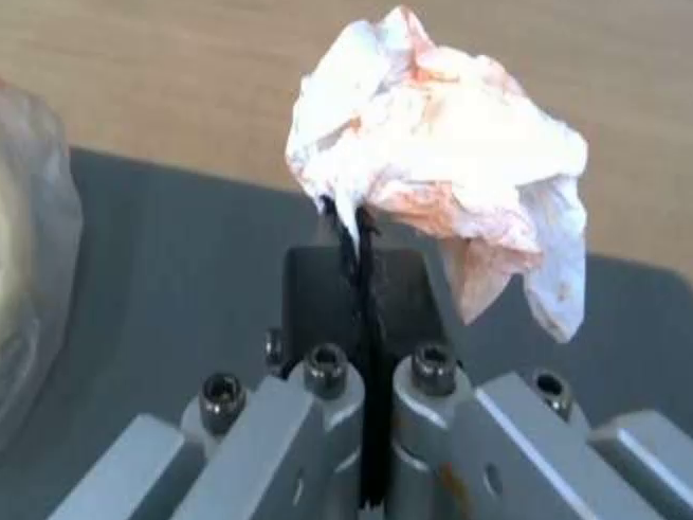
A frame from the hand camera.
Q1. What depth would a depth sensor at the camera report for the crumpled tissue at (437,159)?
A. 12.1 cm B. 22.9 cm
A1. A

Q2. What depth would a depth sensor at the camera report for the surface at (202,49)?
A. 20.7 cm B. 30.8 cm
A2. B

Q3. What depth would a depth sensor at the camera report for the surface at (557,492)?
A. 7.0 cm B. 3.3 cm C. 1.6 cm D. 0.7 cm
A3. A

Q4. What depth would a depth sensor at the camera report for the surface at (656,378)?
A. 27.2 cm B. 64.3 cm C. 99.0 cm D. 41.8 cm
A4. A

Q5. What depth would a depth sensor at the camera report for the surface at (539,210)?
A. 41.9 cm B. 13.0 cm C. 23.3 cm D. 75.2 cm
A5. B

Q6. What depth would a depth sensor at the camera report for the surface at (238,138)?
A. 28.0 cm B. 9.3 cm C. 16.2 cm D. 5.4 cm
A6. A

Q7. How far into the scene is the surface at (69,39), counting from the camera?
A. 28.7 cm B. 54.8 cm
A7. A

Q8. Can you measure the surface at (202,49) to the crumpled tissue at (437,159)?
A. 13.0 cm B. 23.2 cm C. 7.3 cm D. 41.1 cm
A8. B

